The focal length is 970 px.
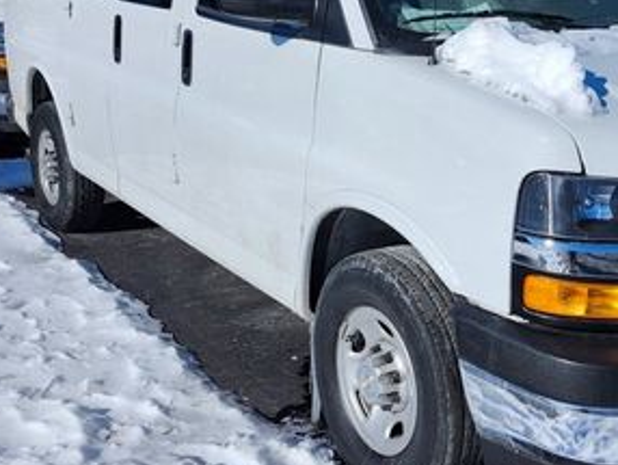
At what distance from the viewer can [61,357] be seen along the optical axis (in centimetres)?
435

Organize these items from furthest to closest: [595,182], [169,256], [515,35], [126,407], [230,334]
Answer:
[169,256] > [230,334] > [126,407] > [515,35] > [595,182]

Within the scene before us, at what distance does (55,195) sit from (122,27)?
1.81m

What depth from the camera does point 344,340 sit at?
3.31 metres

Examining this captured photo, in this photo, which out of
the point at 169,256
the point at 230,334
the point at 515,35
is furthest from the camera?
the point at 169,256

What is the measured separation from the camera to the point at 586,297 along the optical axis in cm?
245

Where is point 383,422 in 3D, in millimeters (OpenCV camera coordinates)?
(248, 618, 3217)

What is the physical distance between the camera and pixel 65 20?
546 cm

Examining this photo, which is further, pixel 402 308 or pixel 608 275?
pixel 402 308

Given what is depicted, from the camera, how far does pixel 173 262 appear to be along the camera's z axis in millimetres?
5710

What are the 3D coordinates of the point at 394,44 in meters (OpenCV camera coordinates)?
(0.27, -0.60, 3.05)

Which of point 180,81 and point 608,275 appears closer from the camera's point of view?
point 608,275

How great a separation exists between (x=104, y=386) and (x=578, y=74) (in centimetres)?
240

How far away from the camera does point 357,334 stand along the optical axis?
3273 mm

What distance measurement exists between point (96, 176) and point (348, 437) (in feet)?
8.52

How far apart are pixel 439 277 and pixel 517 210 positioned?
426 millimetres

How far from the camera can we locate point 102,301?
499 cm

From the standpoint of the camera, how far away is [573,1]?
337 cm

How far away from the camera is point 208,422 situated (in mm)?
3769

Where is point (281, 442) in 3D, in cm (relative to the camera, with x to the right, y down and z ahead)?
(-9, 75, 359)

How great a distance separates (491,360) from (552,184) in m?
0.50

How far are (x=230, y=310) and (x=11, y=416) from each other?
1.39 meters

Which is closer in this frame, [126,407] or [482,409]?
[482,409]
